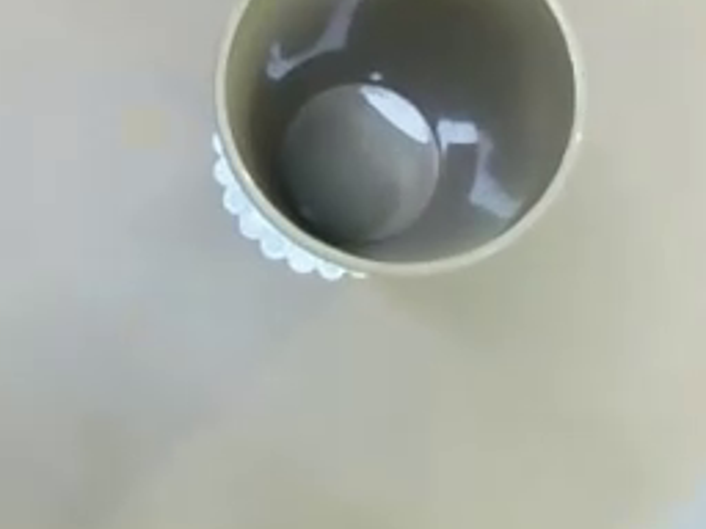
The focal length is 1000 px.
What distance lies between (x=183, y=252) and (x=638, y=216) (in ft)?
0.600

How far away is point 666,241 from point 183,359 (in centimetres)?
20.0

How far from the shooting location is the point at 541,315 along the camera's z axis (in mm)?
393

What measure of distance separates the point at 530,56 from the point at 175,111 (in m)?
0.172

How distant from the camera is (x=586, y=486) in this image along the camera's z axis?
39.5 cm

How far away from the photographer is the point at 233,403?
0.385 metres

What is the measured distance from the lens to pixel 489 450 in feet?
1.285

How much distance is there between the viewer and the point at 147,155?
0.383 m

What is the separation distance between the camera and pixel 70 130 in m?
0.381

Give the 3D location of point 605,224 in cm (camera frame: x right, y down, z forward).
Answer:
(10.2, -1.6, 39.5)

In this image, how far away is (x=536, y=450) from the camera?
393 millimetres

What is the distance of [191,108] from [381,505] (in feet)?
0.569

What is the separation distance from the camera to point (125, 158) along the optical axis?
38.3 centimetres

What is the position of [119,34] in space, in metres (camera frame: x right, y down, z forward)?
(-0.091, -0.092, 0.383)

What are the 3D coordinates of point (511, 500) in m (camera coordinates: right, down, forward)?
(0.065, 0.094, 0.392)

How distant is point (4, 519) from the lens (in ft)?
1.244

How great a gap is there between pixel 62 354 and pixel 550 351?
19.4 centimetres
